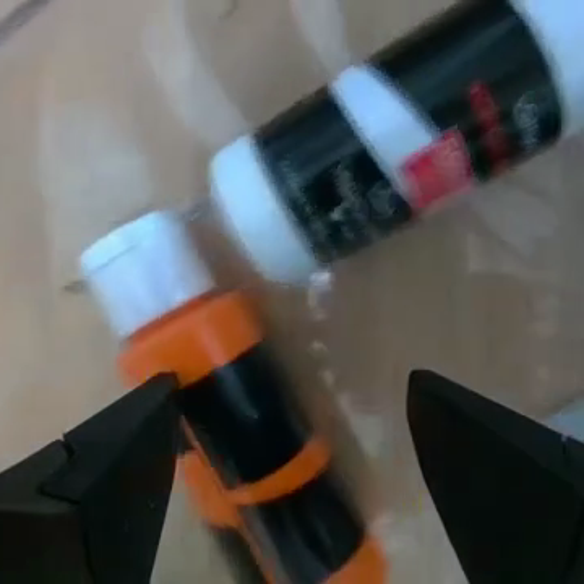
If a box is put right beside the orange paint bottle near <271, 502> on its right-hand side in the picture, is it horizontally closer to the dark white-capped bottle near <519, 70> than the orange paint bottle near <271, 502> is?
yes

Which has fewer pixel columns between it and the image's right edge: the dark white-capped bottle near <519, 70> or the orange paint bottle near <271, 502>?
the dark white-capped bottle

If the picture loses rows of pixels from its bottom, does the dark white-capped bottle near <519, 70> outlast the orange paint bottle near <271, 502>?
yes

